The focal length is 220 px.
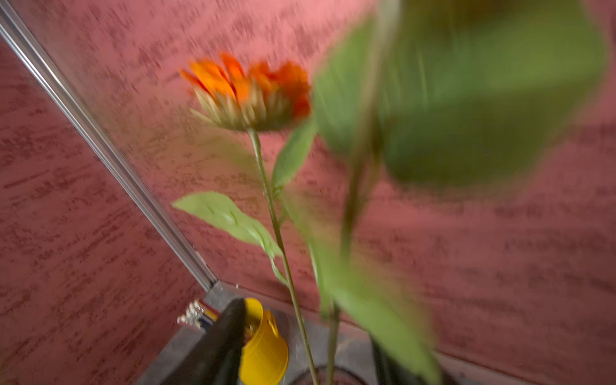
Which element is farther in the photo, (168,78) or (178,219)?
(178,219)

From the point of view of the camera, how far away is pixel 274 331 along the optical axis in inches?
15.84

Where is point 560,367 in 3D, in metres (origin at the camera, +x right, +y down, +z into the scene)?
(0.298, 0.194, 0.251)

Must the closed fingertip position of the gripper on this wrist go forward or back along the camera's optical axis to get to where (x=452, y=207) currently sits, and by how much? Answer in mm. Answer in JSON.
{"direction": "forward", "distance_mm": 109}

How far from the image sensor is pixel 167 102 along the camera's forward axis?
302 mm

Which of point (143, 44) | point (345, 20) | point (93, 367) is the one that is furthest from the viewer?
point (93, 367)

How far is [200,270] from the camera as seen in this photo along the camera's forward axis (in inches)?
25.77

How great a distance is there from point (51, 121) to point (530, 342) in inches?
33.79

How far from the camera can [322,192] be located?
26.1cm

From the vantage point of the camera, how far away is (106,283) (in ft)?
1.661

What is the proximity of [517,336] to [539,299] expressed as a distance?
71 millimetres

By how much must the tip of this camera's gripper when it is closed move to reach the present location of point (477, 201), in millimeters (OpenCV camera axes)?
(153, -40, 96)

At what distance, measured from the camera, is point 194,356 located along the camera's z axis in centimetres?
6.4

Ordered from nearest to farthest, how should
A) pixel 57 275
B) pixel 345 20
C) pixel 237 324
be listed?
1. pixel 237 324
2. pixel 345 20
3. pixel 57 275

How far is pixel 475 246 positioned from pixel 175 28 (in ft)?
1.232

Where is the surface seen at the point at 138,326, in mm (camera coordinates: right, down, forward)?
(-423, 331, 552)

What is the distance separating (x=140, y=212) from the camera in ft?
1.871

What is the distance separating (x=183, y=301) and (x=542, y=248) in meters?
0.776

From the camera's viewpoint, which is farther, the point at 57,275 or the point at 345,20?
the point at 57,275

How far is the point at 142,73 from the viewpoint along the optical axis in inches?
11.55

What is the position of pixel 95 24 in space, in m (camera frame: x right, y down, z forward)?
(-0.272, -0.200, 0.282)

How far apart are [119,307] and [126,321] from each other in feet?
0.131

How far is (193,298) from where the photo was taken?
669 mm

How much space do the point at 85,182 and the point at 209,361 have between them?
2.075 ft

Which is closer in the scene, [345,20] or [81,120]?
[345,20]

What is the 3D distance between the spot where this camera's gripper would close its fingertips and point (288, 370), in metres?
0.394

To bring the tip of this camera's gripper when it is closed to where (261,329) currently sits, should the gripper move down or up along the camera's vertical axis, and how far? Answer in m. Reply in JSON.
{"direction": "down", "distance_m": 0.172}
